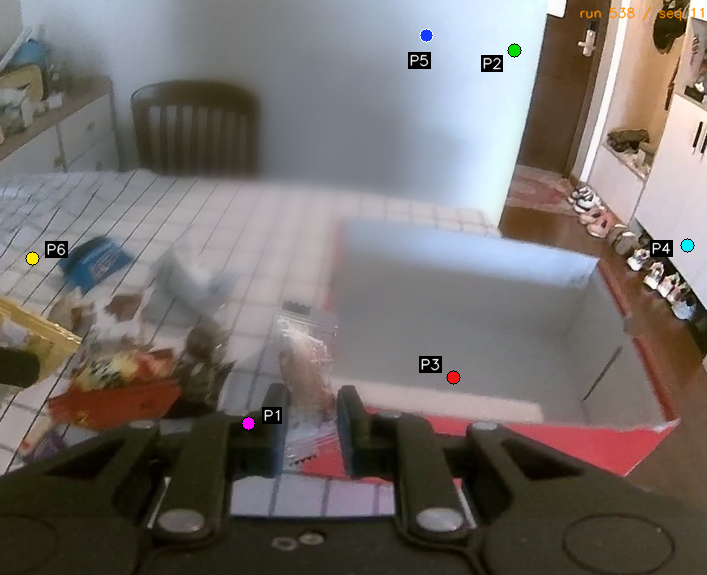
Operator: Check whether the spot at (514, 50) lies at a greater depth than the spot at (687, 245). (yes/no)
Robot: no
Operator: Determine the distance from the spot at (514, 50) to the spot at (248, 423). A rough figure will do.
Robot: 1334 millimetres
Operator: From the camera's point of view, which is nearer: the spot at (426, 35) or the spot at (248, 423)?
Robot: the spot at (248, 423)
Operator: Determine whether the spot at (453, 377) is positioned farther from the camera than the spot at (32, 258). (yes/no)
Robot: no
